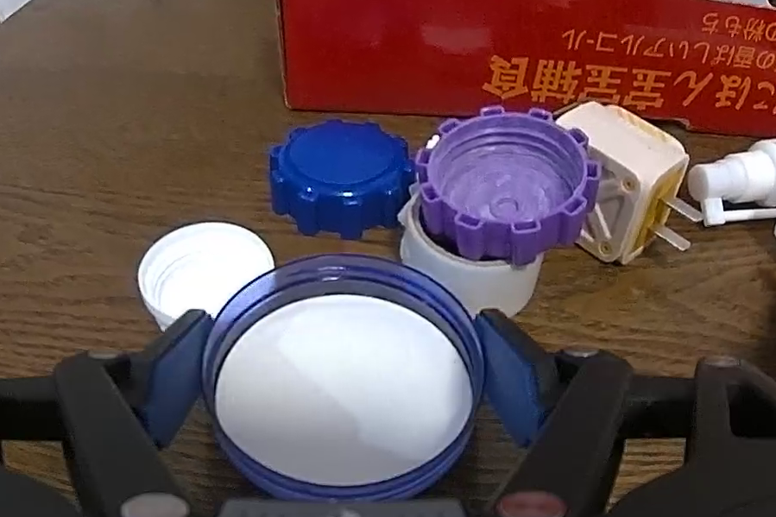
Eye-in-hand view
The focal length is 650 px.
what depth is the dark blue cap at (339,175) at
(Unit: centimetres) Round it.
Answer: About 23 cm from the camera.
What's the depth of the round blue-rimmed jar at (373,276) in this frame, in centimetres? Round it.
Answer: The camera is 16 cm from the round blue-rimmed jar at (373,276).
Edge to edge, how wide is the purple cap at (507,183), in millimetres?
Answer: My estimate is 53 mm.
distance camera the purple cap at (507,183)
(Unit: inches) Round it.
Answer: Close to 7 in.
